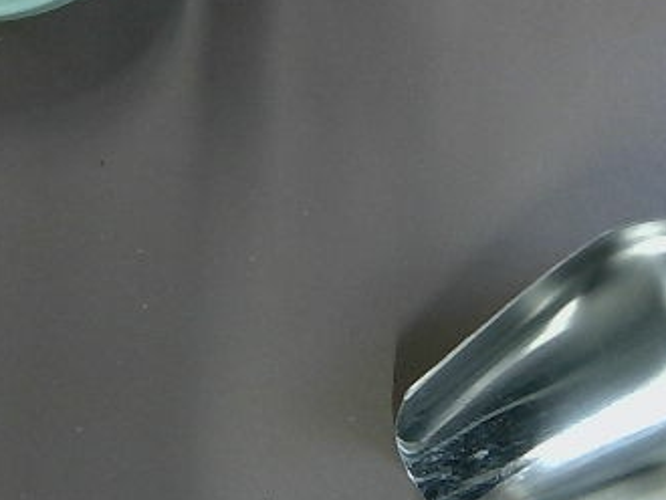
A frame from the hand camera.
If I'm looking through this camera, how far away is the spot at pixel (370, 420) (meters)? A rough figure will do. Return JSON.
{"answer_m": 0.38}
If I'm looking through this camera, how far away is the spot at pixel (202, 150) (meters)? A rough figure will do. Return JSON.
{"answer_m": 0.38}
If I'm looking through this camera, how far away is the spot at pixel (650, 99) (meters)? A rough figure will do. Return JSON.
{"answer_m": 0.39}
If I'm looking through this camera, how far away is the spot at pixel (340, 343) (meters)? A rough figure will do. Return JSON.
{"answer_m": 0.38}
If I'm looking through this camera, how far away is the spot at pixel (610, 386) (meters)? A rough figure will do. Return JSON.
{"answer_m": 0.36}
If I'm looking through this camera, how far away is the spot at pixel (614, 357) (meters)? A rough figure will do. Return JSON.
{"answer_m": 0.36}
